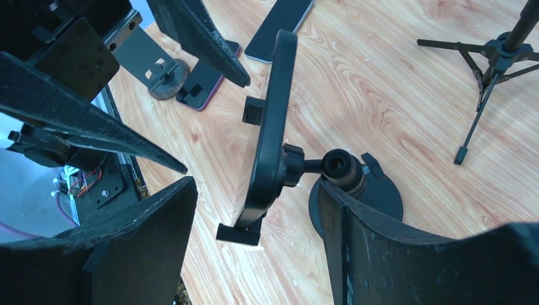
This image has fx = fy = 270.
### Relative to my gripper, is the tripod on the left or the right?
(a) left
(b) right
(b) right

### Relative to my gripper, is the phone at [204, 79] on the left or the right?
(a) right
(b) left
(b) left

### Approach-axis distance from fingertips to the phone at [204, 79], please.
(a) 1440mm
(b) 696mm
(c) 163mm
(d) 336mm
(d) 336mm

### How far forward must the end effector still travel before its fingertips draw even with the tripod?
(a) 83mm
(b) 844mm
(c) 390mm
(d) 180mm
(d) 180mm

